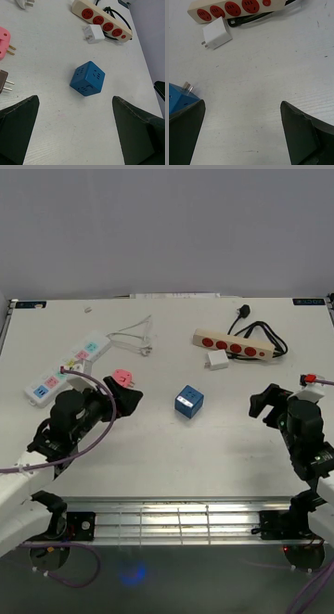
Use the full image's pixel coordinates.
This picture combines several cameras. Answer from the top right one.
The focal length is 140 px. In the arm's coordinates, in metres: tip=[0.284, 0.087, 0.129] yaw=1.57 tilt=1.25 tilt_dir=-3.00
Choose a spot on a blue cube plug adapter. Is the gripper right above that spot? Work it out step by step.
Blue cube plug adapter: at (174, 99)
Where the gripper would land: (270, 117)
Offset right in the image ≈ -0.169 m
Offset up in the image ≈ 0.034 m
Image right, in the arm's axes = (cos(yaw), sin(yaw)) = (cos(1.57), sin(1.57)) = (0.001, 1.000)
Image up, in the arm's axes = (-sin(yaw), cos(yaw)) = (-1.000, 0.001)
Move = offset right · image right + offset up · image up = -0.169 · (0.001, 1.000) + 0.034 · (-1.000, 0.001) = (-0.034, -0.169) m
Target = tip + move = (0.284, 0.087) + (-0.034, -0.169) = (0.250, -0.082) m
Length of the move = √((-0.034)² + (-0.169)²) = 0.172 m
Lined up (within 0.02 m)? 0.172 ≥ 0.02, so no
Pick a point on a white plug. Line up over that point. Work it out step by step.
White plug: at (216, 33)
Where the gripper would land: (270, 117)
Offset right in the image ≈ -0.103 m
Offset up in the image ≈ 0.185 m
Image right, in the arm's axes = (cos(yaw), sin(yaw)) = (cos(1.57), sin(1.57)) = (0.001, 1.000)
Image up, in the arm's axes = (-sin(yaw), cos(yaw)) = (-1.000, 0.001)
Move = offset right · image right + offset up · image up = -0.103 · (0.001, 1.000) + 0.185 · (-1.000, 0.001) = (-0.185, -0.103) m
Target = tip + move = (0.284, 0.087) + (-0.185, -0.103) = (0.099, -0.016) m
Length of the move = √((-0.185)² + (-0.103)²) = 0.212 m
Lined up already (within 0.02 m)? 0.212 ≥ 0.02, so no
